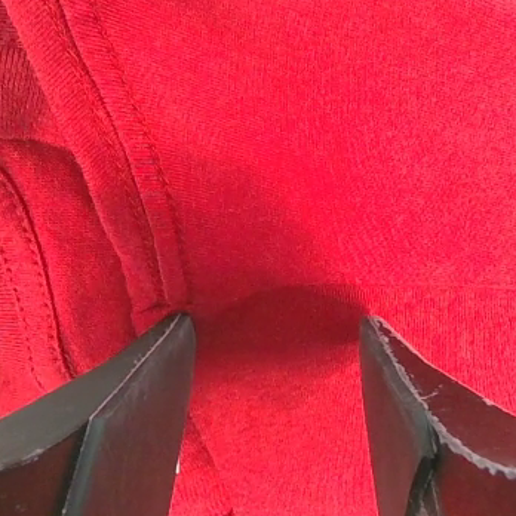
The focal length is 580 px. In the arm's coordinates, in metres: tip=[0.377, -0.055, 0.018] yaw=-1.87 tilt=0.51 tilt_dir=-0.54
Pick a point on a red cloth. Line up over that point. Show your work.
Red cloth: at (140, 97)
Going straight down, the gripper lands at: (274, 326)
Error right in the picture ~ -0.028 m
Error up in the picture ~ 0.058 m
Picture right, in the arm's axes = (cos(yaw), sin(yaw)) = (cos(-1.87), sin(-1.87)) = (-0.295, -0.956)
Picture up, in the arm's axes = (-sin(yaw), cos(yaw)) = (0.956, -0.295)
Move = error right * picture right + error up * picture up = -0.028 * (-0.295, -0.956) + 0.058 * (0.956, -0.295) = (0.064, 0.010) m
Goal = tip + move = (0.377, -0.055) + (0.064, 0.010) = (0.441, -0.045) m
Length of the move = sqrt(0.064**2 + 0.010**2) = 0.065 m
Already lined up (within 0.02 m)? 0.065 >= 0.02, so no
